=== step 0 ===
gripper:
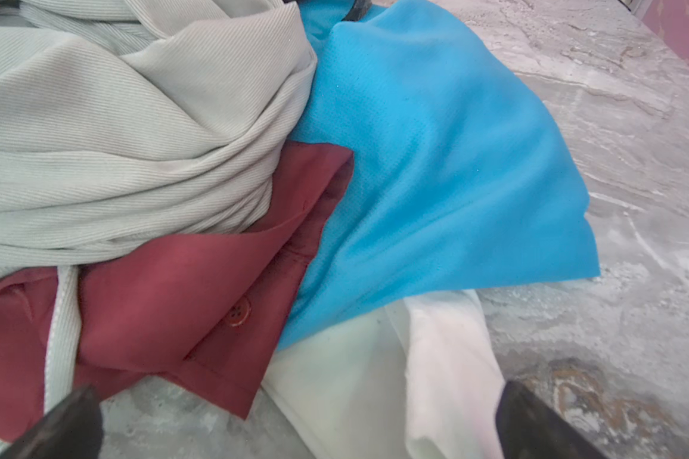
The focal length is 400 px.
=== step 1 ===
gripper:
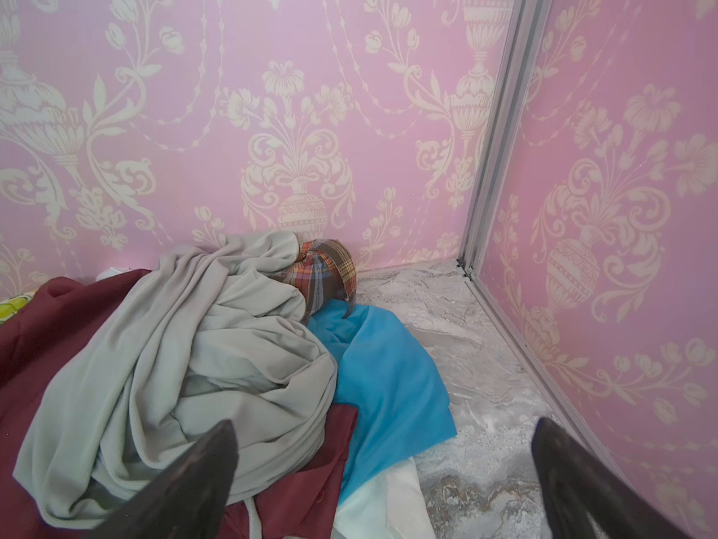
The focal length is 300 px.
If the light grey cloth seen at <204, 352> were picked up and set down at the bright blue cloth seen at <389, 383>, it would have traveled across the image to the right.
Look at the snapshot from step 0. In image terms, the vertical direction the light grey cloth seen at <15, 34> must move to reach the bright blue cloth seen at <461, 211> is down.
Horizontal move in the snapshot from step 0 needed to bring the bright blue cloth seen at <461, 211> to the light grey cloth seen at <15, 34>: left.
